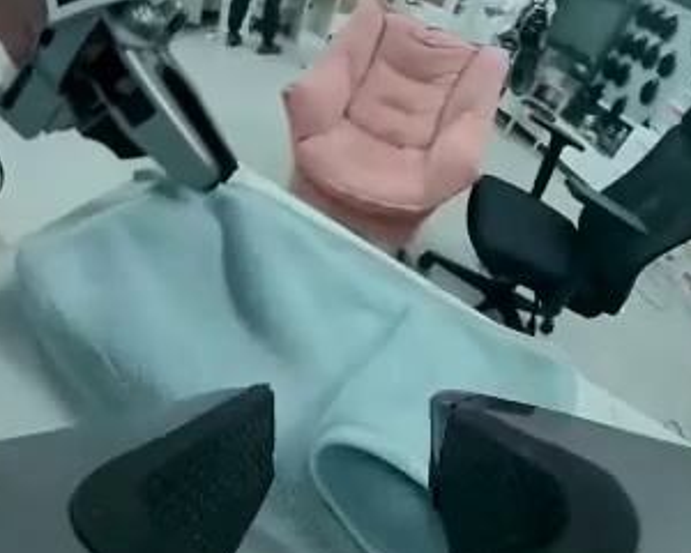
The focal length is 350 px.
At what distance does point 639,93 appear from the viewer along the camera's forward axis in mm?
2393

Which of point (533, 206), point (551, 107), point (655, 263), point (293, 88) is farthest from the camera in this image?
point (551, 107)

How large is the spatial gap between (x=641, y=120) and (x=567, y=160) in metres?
0.815

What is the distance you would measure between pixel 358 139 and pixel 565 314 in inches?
50.87

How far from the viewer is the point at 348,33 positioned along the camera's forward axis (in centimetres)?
107.2

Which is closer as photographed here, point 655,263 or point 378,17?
point 378,17

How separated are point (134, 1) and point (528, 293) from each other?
1.486m

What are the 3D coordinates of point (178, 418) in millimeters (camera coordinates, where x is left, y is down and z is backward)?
(37, 33, -73)

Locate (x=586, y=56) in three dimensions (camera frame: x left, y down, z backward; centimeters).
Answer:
(-254.3, -222.4, -273.9)

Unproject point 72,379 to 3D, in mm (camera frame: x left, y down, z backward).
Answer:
(151, 62, -167)

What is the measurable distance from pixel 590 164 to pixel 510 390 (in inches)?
140.53

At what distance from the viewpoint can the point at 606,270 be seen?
868mm

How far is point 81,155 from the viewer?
50.08 inches

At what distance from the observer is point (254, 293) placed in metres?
0.203

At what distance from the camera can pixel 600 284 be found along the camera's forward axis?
887 millimetres

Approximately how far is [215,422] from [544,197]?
117.10 inches

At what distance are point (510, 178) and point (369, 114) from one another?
170.0cm

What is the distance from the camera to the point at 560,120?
3.052m

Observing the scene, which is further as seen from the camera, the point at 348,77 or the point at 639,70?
the point at 639,70

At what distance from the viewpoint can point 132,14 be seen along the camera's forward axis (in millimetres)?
146

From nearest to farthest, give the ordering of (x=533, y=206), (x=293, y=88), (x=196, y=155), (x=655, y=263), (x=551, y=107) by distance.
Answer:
(x=196, y=155), (x=293, y=88), (x=533, y=206), (x=655, y=263), (x=551, y=107)

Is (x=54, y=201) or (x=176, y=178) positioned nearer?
(x=176, y=178)

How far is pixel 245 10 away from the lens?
2.354m
